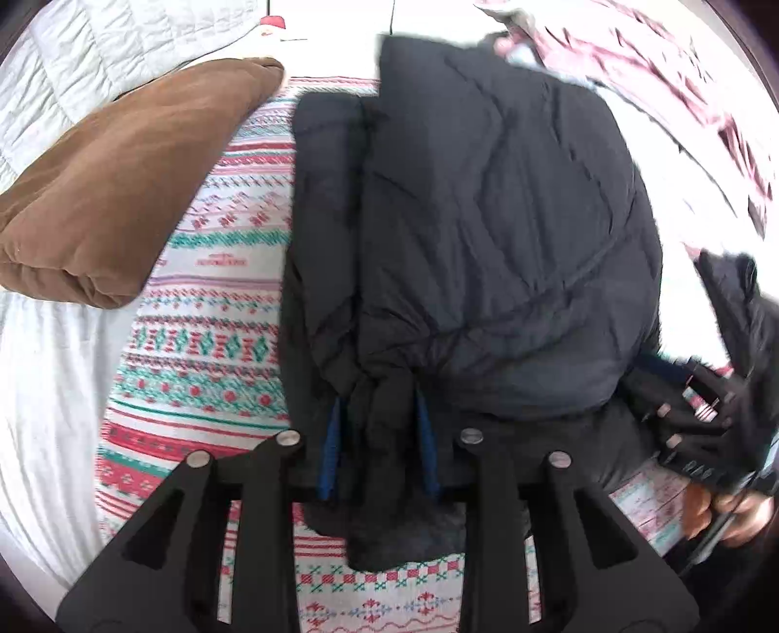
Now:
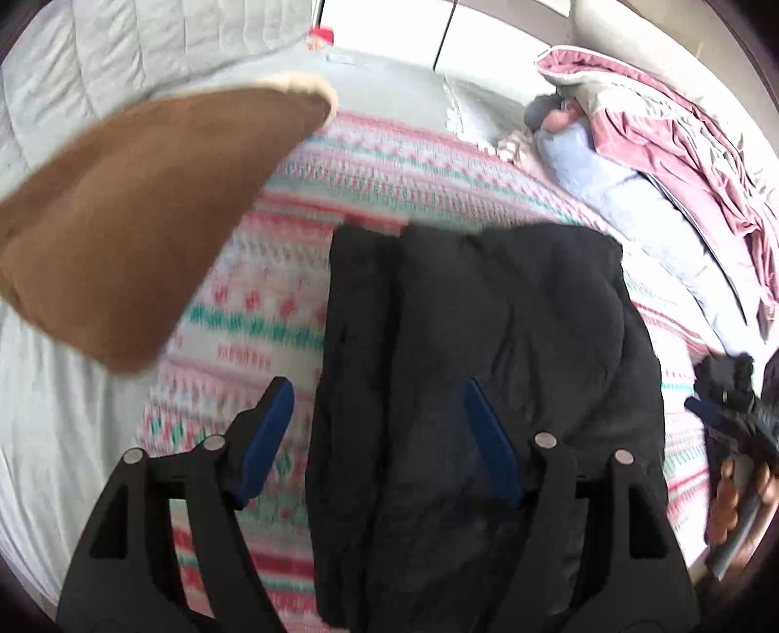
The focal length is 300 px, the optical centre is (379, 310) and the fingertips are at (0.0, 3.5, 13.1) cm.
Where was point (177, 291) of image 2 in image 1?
[159, 218]
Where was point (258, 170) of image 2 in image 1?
[223, 121]
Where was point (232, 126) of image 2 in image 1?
[195, 91]
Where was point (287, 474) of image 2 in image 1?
[266, 357]
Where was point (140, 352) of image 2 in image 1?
[127, 279]
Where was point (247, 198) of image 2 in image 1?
[217, 148]
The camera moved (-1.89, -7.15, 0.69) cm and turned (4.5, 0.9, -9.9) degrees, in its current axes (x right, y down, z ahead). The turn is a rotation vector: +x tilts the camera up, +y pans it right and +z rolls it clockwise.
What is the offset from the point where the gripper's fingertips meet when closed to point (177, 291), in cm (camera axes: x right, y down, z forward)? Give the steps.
In image 1: (159, 218)
Lens distortion: too large to triangulate
Estimated depth ≈ 16.8 cm
Right of the camera ≈ -13.5 cm
Down from the camera ≈ -1.2 cm
From the fingertips = (right, down, depth) − fingertips = (-13.5, -1.2, 16.8) − (0.0, 3.5, 13.1) = (-13.5, -4.7, 3.7) cm
Between the fingers? no
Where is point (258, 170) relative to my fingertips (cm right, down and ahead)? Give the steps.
In image 1: (223, 121)
Lens distortion: too large to triangulate
Estimated depth ≈ 23.0 cm
Right of the camera ≈ -10.7 cm
Down from the camera ≈ -12.4 cm
From the fingertips = (right, down, depth) − fingertips = (-10.7, -12.4, 23.0) − (0.0, 3.5, 13.1) = (-10.7, -15.9, 9.9) cm
Between the fingers? no
